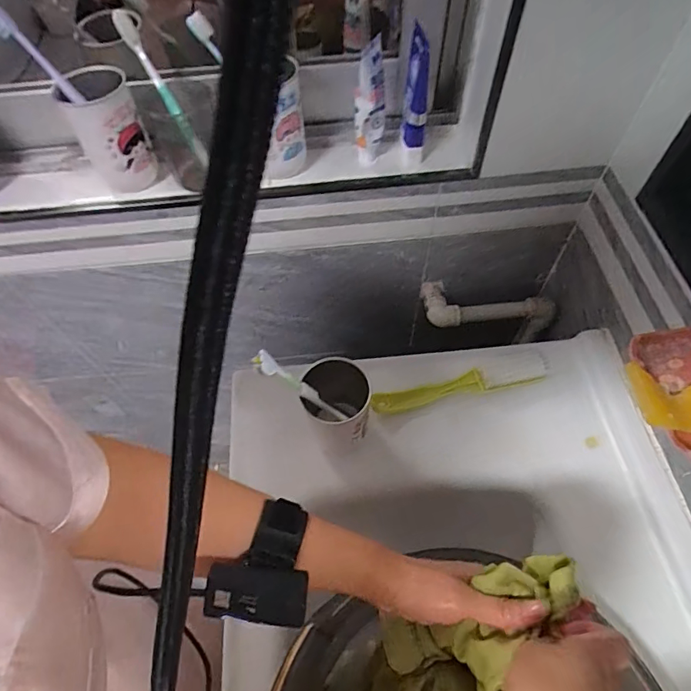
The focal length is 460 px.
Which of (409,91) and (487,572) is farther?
(409,91)

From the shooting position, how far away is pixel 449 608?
0.33 meters

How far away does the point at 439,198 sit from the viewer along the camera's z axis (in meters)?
0.62

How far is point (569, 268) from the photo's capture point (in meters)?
0.76

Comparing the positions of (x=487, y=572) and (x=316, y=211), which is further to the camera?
(x=316, y=211)

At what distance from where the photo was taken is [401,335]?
0.88 meters

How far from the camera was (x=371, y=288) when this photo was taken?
30.61 inches

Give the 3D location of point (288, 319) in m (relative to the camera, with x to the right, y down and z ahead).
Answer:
(-0.105, -0.048, 0.840)

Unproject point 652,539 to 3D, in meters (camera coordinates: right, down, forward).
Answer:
(0.343, 0.217, 0.509)

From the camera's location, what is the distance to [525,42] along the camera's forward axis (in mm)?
438

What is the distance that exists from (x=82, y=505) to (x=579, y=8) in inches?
22.66

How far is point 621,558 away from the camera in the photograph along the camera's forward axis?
50.7 centimetres

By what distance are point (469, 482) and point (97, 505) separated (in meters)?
0.42

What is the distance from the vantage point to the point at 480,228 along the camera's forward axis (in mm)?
685

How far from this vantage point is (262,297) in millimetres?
782

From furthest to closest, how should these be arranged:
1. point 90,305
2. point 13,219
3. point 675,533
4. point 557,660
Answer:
1. point 90,305
2. point 13,219
3. point 675,533
4. point 557,660

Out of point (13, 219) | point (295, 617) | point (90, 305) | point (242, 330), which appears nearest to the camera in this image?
point (295, 617)

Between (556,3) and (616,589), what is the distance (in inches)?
23.20

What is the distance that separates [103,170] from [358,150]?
0.33 meters

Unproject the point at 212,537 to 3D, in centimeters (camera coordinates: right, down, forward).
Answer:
(-10.1, 14.7, 34.8)

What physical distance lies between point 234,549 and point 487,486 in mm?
339

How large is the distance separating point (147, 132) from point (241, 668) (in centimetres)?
63.6

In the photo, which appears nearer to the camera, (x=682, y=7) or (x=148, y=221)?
(x=682, y=7)
